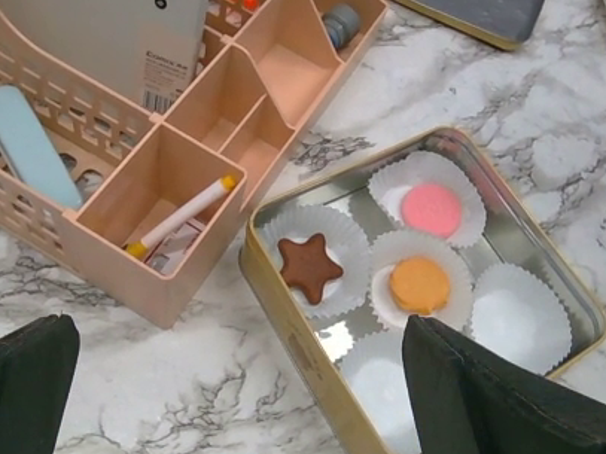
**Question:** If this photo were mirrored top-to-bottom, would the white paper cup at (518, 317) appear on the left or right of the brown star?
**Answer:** Right

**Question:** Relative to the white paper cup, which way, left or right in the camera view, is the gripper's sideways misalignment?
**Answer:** Left

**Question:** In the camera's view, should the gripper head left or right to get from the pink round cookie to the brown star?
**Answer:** Left

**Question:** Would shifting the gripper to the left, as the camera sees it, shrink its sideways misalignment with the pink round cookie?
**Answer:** No

